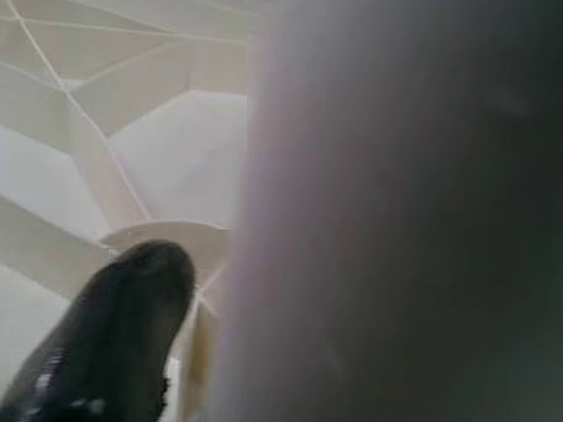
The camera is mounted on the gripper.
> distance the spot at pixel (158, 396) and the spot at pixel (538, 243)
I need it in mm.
54 millimeters
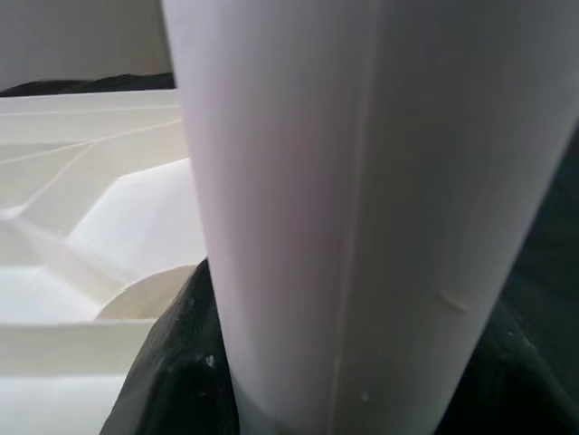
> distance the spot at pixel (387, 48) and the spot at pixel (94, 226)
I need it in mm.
248 millimeters
